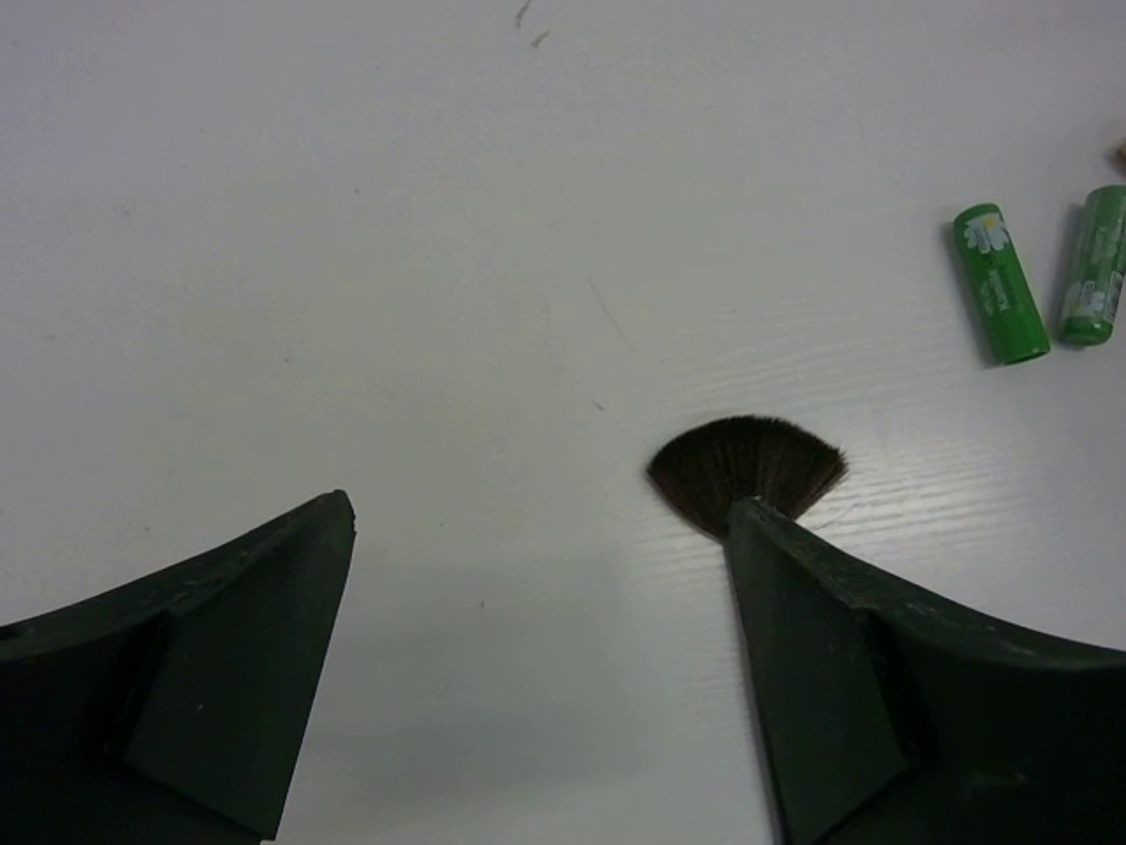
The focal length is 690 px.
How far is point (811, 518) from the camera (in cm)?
27.8
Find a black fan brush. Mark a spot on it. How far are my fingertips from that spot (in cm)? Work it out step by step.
Where the fingertips would meet: at (538, 509), depth ≈ 14.9 cm
Black fan brush: at (748, 467), depth ≈ 27.6 cm
Ahead = object depth − fingertip depth = 27.6 − 14.9 = 12.7 cm
Right of the fingertips ≈ 7.8 cm
Down from the fingertips ≈ -0.1 cm
Total distance = √(ahead² + right² + down²) = √(12.7² + 7.8² + (-0.1)²) = 14.9 cm
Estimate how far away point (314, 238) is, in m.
0.306
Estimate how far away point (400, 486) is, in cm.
28.4
